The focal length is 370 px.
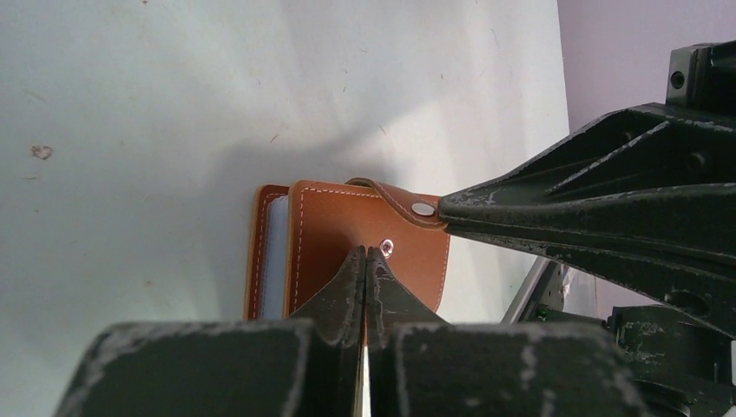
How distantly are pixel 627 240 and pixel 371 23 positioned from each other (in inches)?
6.14

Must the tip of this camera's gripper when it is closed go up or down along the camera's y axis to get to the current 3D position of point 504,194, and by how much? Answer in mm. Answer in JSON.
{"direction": "up", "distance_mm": 24}

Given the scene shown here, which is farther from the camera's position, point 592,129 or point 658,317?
point 658,317

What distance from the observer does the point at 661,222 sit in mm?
97

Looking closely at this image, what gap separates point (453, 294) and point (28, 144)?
24.1cm

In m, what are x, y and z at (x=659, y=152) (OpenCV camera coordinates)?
(0.096, -0.019, 0.123)

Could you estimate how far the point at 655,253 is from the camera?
0.334 ft

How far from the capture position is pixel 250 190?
0.473 ft

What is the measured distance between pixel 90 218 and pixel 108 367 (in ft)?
0.312

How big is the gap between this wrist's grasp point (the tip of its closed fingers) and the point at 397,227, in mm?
19

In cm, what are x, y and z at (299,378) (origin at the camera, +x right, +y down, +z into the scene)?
(-0.6, 1.5, 3.3)

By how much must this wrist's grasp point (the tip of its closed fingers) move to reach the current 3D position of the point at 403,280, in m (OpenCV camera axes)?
(0.016, 0.014, 0.018)

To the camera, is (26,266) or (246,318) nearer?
(26,266)

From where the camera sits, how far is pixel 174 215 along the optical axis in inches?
4.85

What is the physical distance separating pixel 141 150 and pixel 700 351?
0.385m

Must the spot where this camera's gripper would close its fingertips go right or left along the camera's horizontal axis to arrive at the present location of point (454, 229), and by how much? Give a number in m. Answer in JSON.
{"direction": "right", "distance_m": 0.034}

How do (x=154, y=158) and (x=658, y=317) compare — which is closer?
(x=154, y=158)

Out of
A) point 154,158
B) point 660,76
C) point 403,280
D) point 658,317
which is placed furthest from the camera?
point 660,76

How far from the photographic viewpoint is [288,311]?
0.411ft

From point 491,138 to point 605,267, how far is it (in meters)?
0.213

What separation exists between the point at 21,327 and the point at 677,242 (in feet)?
0.565

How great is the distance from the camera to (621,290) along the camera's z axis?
62.0 centimetres

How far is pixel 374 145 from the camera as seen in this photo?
0.199 metres

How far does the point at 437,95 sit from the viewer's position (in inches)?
9.64

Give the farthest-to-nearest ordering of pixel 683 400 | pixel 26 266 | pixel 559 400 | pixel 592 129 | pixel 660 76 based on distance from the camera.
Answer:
1. pixel 660 76
2. pixel 683 400
3. pixel 592 129
4. pixel 26 266
5. pixel 559 400

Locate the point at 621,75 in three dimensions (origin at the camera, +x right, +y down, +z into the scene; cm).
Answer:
(33.8, -18.1, 49.6)

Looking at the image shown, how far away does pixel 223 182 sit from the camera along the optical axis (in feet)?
0.446
